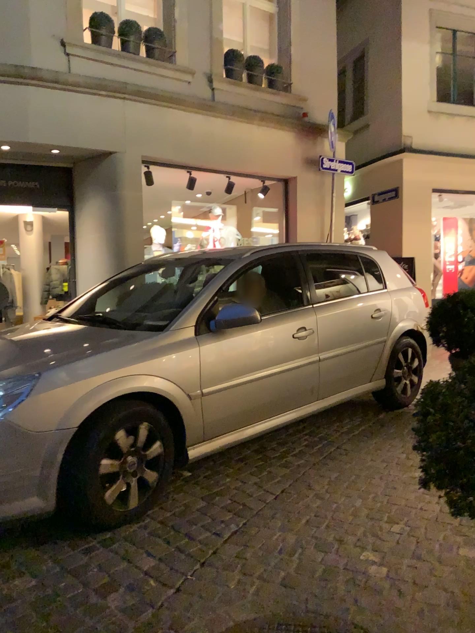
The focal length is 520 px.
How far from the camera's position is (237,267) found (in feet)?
11.0

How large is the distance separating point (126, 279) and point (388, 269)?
7.96 feet

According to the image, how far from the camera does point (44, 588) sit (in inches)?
83.3

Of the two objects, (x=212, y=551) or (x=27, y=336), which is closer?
(x=212, y=551)

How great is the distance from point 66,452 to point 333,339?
209 cm

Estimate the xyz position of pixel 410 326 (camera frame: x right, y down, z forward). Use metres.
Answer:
(1.47, 0.14, 4.42)

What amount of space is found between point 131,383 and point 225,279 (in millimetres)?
943

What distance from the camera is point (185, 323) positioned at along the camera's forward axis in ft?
9.76

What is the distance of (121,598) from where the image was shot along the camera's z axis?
2.03 metres

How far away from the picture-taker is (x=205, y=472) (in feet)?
10.6

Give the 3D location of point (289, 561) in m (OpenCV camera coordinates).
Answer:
(0.23, 1.08, 2.24)

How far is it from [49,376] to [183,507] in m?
1.00

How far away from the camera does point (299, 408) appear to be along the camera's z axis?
11.8 ft

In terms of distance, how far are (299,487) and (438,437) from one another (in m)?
1.79

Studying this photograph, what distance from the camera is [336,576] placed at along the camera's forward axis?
83.8 inches

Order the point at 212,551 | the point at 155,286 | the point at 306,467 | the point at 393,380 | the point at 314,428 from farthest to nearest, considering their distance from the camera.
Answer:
the point at 393,380, the point at 314,428, the point at 155,286, the point at 306,467, the point at 212,551

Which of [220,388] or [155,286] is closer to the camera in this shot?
[220,388]

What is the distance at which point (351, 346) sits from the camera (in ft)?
12.9

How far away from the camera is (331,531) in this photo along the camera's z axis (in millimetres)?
2484

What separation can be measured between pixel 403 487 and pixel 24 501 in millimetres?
1972

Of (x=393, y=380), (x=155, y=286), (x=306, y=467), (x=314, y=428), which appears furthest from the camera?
(x=393, y=380)

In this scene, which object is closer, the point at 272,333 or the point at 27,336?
the point at 27,336

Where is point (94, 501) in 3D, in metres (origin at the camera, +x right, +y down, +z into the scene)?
(-0.68, 0.92, 2.50)
